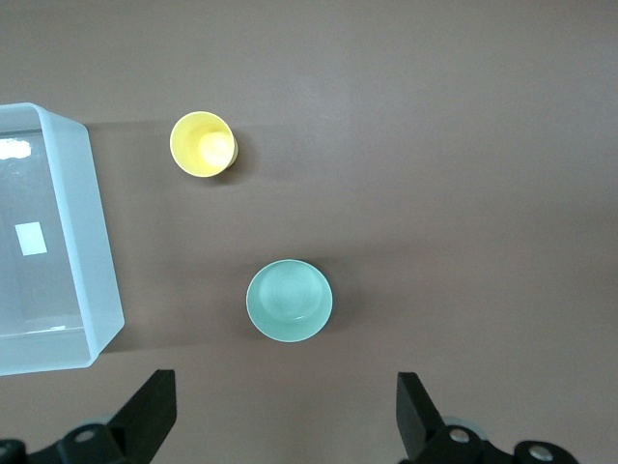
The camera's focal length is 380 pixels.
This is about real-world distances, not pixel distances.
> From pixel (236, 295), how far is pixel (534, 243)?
45.2 centimetres
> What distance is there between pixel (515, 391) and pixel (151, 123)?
69.0 centimetres
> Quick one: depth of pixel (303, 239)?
54.7 centimetres
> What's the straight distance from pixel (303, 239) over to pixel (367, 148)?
15.7 centimetres
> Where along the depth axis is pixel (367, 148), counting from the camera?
52.3 centimetres
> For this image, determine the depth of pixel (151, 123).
51.3 centimetres
